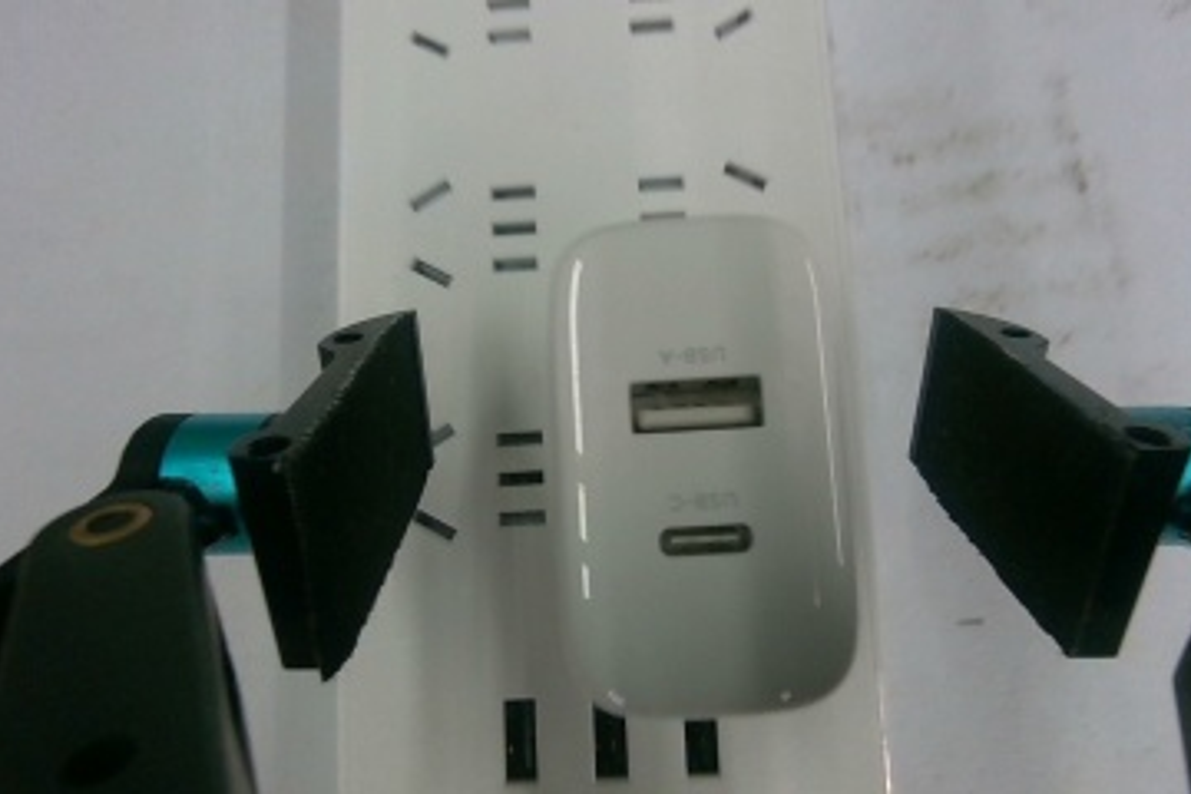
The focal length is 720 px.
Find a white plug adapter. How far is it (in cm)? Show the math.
Position in the image: (706, 577)
Opposite edges: (554, 479), (837, 456)
Apparent size = √((837 − 554)² + (479 − 456)²) = 284 px
Actual size ≈ 4.4 cm
Distance from the camera = focal length × actual size / apparent size = 720 × 4.4 / 284 = 11.2 cm
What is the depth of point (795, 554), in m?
0.11
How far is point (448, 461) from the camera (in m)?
0.12
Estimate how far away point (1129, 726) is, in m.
0.14
